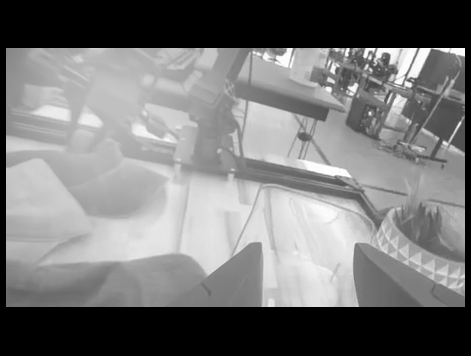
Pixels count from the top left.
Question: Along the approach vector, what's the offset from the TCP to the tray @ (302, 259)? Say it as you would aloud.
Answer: Fourteen inches

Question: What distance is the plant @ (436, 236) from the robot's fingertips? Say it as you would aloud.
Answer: Thirteen inches

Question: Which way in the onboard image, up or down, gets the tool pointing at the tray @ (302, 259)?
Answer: Down

